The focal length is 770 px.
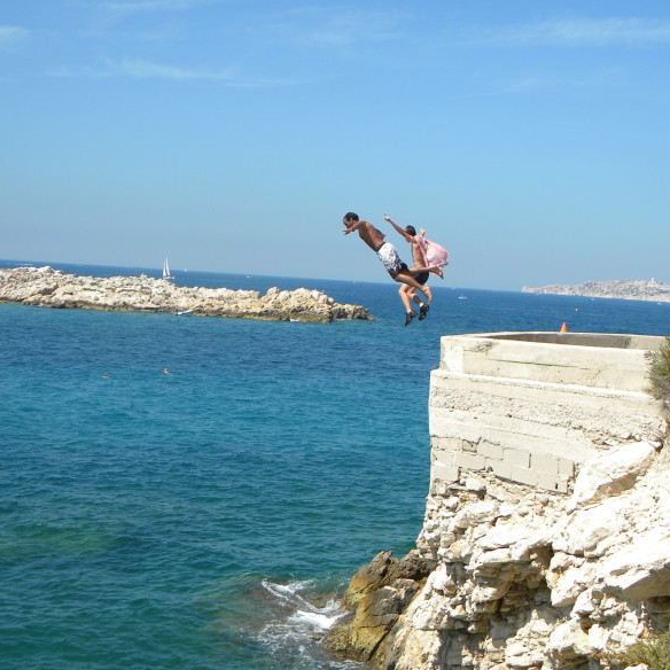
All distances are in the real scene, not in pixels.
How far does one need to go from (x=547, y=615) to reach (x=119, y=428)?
2415cm

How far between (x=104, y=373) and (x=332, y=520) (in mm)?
27279

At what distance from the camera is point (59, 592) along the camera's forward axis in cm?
1561

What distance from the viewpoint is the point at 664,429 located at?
8.11 m

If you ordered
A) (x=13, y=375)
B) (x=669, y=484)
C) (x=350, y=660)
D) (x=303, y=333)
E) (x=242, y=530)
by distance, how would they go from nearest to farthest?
(x=669, y=484) → (x=350, y=660) → (x=242, y=530) → (x=13, y=375) → (x=303, y=333)

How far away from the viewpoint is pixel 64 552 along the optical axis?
57.6ft

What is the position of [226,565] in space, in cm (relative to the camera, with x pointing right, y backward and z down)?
(-246, -1752, 522)

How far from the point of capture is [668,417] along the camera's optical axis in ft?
26.6

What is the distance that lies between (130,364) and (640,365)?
42959 mm

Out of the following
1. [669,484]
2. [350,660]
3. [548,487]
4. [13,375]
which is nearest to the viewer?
[669,484]

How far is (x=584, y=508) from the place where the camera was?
8.17m

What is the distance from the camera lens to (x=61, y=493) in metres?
21.3

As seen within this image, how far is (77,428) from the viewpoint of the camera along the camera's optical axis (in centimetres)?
2962

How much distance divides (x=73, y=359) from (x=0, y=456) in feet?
80.5

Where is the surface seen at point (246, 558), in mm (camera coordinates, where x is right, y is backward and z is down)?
(-2057, -17877, 5166)

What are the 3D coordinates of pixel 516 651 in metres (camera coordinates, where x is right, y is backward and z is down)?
(2.11, -8.95, 3.66)

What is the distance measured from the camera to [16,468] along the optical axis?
76.9ft

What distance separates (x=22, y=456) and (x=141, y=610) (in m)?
11.8

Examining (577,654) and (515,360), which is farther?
(515,360)

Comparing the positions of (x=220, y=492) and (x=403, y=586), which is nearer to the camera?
(x=403, y=586)

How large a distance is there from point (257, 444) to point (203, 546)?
9.87 meters

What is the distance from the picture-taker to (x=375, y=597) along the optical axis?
47.3 feet

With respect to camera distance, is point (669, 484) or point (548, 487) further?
point (548, 487)
